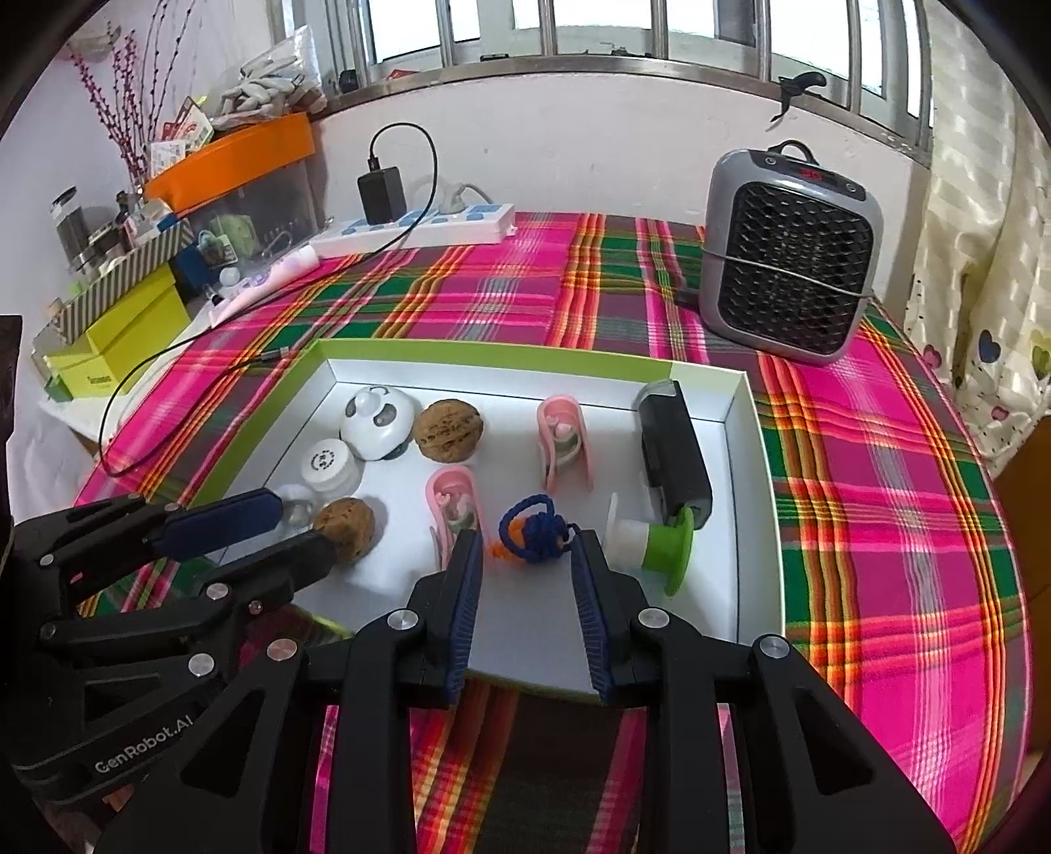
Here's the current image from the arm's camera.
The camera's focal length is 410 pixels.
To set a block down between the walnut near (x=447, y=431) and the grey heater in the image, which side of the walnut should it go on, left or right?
Right.

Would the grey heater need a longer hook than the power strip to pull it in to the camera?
No.

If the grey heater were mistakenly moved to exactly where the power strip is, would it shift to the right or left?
Left.

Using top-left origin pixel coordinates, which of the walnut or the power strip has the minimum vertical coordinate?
The power strip.

